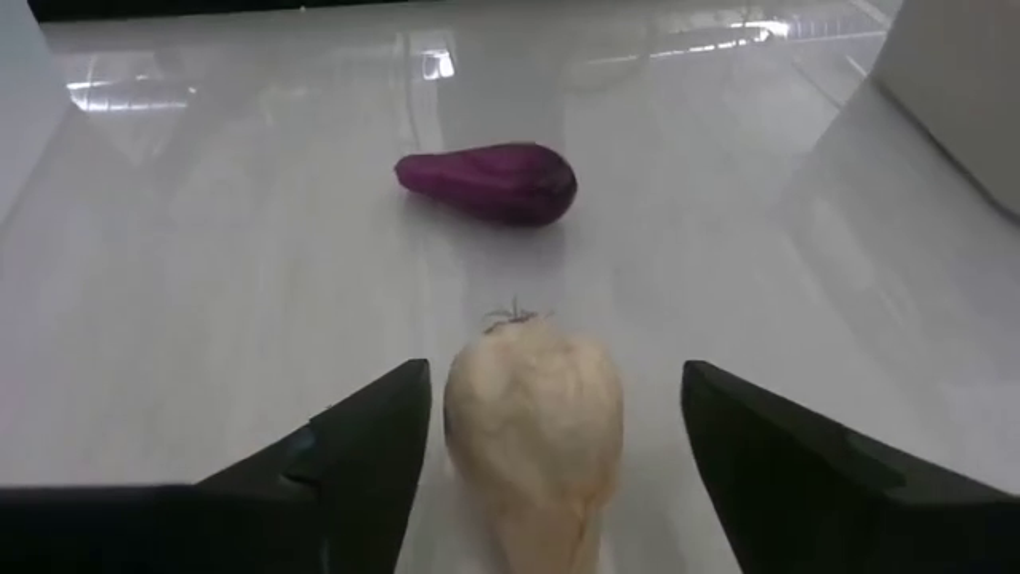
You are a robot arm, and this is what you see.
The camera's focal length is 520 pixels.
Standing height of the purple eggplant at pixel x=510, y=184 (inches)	0.8
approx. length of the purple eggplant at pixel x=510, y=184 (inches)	2.1
